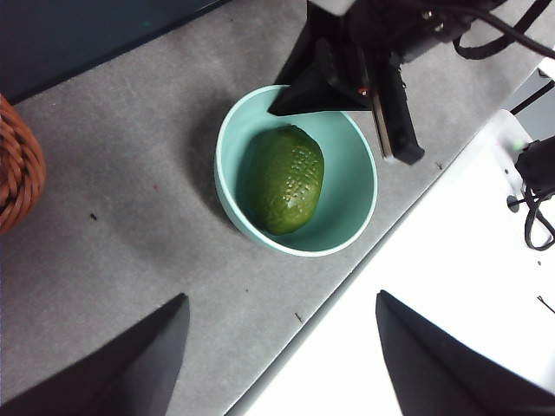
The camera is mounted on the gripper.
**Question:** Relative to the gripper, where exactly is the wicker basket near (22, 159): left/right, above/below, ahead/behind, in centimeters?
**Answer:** 12 cm to the left, 3 cm up, 8 cm forward

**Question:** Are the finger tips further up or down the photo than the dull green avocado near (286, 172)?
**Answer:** Down

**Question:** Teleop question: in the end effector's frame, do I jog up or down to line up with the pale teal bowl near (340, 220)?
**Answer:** Down

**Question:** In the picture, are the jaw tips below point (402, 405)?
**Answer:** No

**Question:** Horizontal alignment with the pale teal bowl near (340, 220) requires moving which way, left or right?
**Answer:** Right

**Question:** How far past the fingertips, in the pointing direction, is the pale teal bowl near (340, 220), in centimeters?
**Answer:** 16 cm

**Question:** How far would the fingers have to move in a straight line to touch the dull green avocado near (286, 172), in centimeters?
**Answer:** 15 cm

